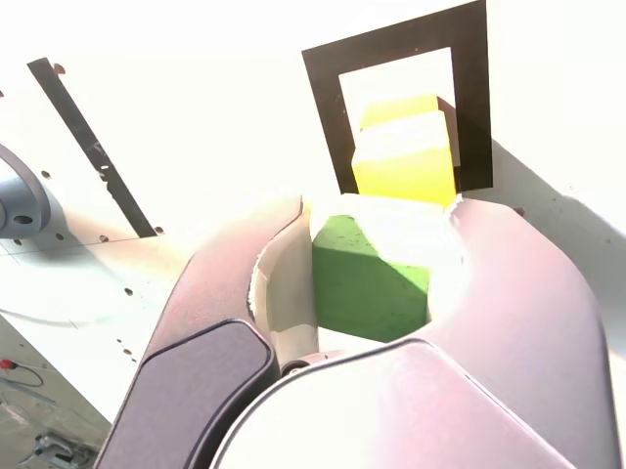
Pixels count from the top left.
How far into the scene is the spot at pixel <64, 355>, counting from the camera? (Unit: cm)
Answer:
50.6
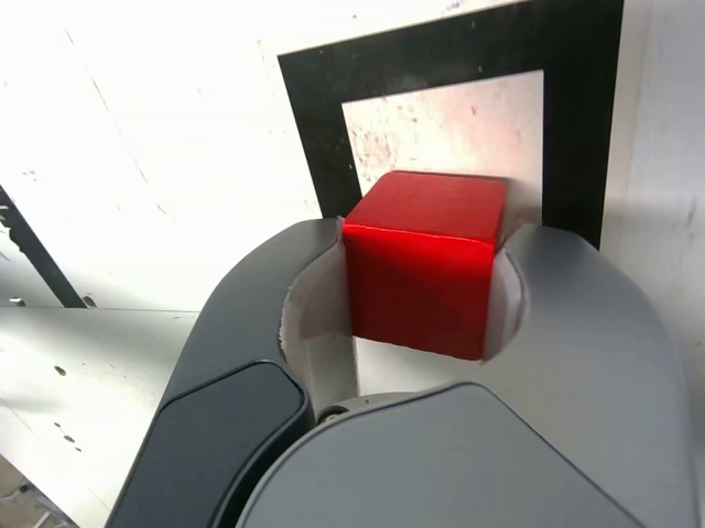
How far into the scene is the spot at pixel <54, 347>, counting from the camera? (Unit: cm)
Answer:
29.8
